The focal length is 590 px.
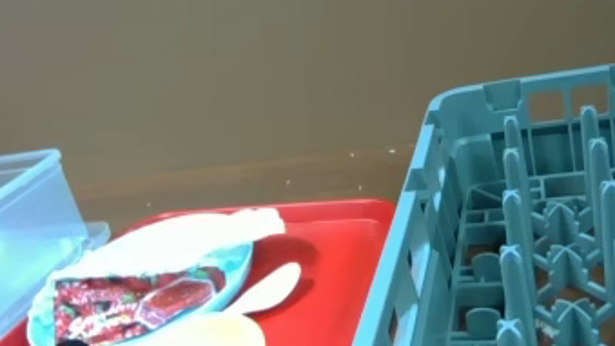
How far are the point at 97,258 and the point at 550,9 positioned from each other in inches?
18.11

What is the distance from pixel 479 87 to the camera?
1.448ft

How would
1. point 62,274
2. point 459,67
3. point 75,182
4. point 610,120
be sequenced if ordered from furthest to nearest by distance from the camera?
1. point 75,182
2. point 459,67
3. point 62,274
4. point 610,120

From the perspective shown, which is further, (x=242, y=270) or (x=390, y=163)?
(x=390, y=163)

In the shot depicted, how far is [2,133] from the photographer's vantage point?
0.83 meters

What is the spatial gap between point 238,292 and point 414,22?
0.31 m

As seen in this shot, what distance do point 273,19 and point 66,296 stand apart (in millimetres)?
330

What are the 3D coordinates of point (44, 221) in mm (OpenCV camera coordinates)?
(-248, 46, 594)

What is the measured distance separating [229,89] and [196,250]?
0.25 m

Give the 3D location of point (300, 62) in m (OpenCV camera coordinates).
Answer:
(-0.006, -0.119, 0.637)

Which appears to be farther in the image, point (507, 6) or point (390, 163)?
point (390, 163)

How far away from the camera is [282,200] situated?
60.5 cm

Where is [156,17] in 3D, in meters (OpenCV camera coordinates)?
(-0.164, -0.173, 0.669)

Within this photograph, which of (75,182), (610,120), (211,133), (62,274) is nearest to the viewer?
(610,120)

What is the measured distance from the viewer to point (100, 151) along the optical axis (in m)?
0.79

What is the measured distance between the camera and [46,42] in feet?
2.41

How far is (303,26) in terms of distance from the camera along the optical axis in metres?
0.62

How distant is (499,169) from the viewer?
45.7 centimetres

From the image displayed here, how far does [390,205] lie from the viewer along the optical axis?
50.7 cm

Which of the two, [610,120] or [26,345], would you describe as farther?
[26,345]

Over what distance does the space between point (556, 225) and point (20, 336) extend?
0.42 meters

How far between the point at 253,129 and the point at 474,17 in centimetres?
28.4

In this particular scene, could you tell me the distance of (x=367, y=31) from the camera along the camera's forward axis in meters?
0.60
